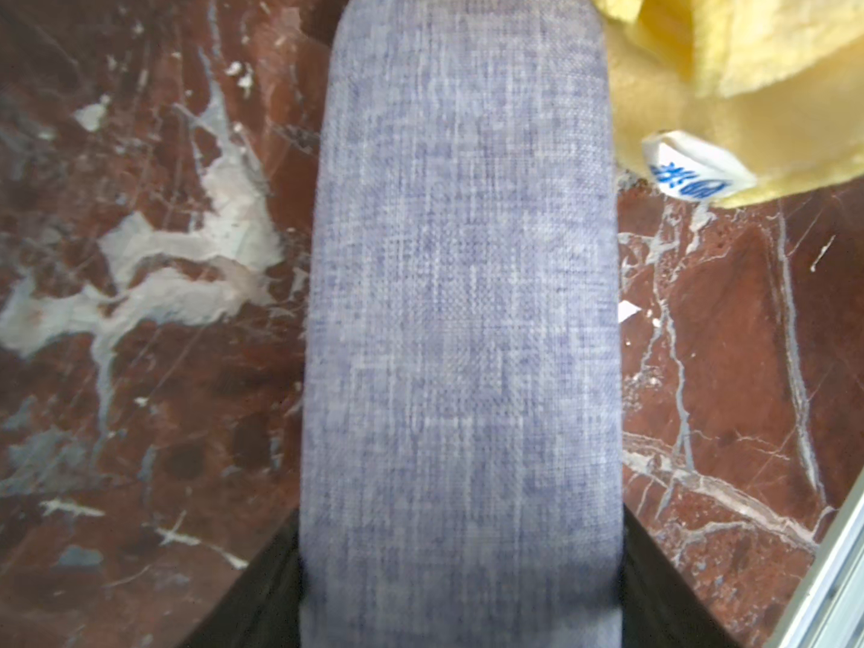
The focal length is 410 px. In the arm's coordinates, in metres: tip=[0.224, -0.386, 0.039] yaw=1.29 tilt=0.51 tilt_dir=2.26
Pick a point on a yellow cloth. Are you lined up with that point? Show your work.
Yellow cloth: at (835, 49)
Going straight down, the gripper lands at: (462, 518)
Offset right in the image ≈ 0.065 m
Offset up in the image ≈ 0.095 m
Image right, in the arm's axes = (cos(yaw), sin(yaw)) = (cos(1.29), sin(1.29)) = (0.277, 0.961)
Image up, in the arm's axes = (-sin(yaw), cos(yaw)) = (-0.961, 0.277)
Move = offset right × image right + offset up × image up = 0.065 × (0.277, 0.961) + 0.095 × (-0.961, 0.277) = (-0.073, 0.089) m
New position = tip + move = (0.224, -0.386) + (-0.073, 0.089) = (0.151, -0.297) m
Distance to move = √((-0.073)² + 0.089²) = 0.115 m
Lined up (within 0.02 m)? 0.115 ≥ 0.02, so no
